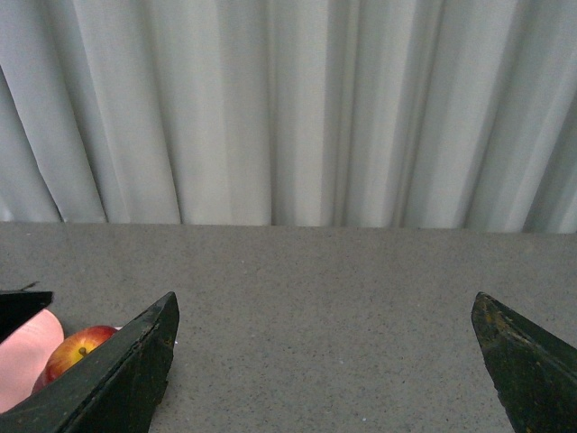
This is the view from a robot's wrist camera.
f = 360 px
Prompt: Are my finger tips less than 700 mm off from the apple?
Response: yep

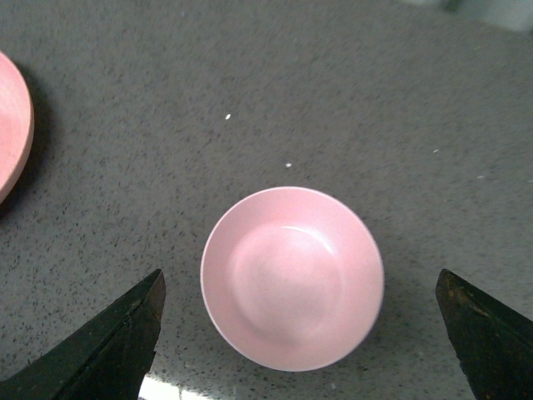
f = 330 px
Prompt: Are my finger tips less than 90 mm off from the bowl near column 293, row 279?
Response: nope

